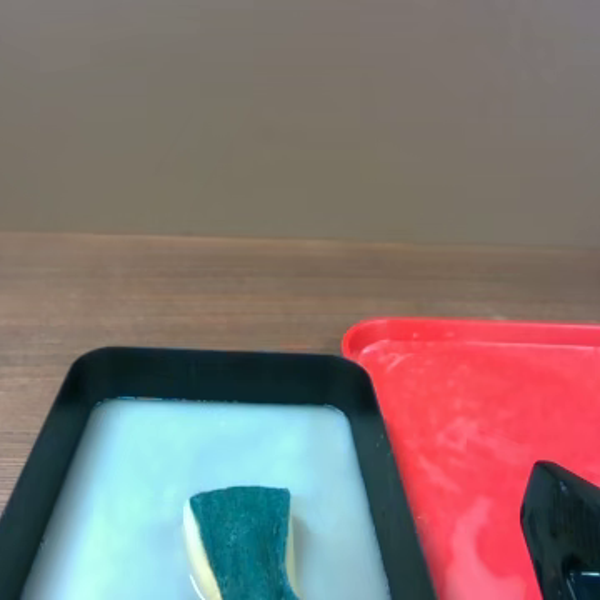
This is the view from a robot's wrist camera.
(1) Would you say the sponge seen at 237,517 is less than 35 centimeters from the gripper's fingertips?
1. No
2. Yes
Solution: 2. Yes
